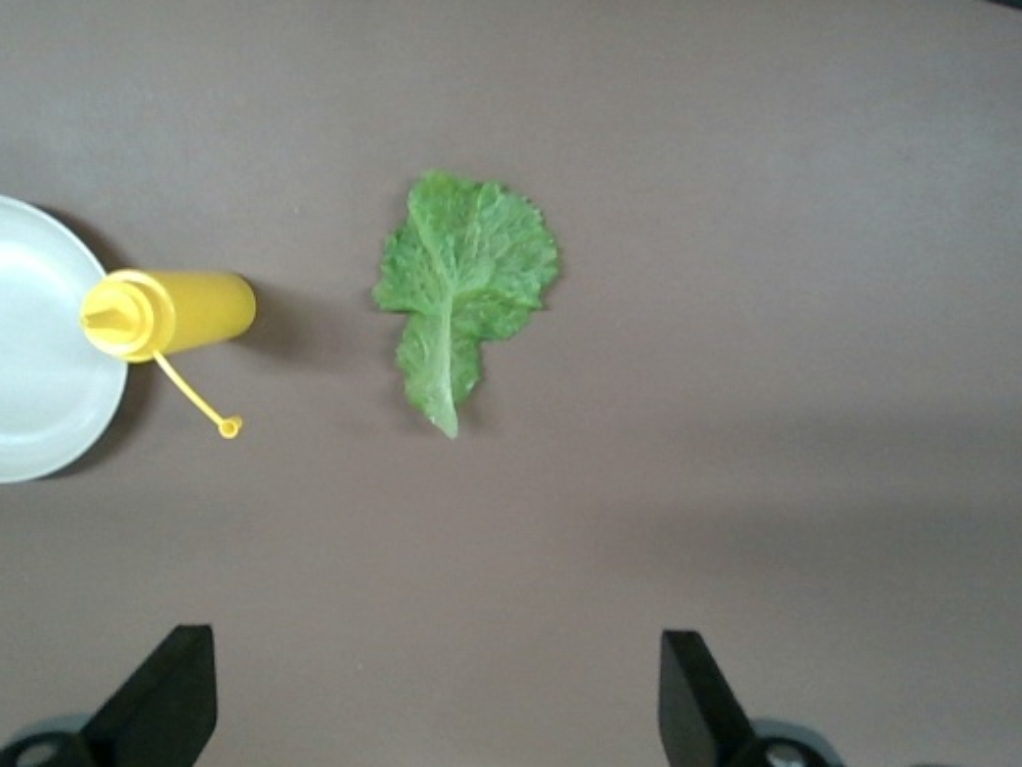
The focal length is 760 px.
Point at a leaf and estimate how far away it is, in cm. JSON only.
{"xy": [470, 264], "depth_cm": 50.7}
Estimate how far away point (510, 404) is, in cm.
54.0
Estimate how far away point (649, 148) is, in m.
0.512
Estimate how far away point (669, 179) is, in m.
0.515
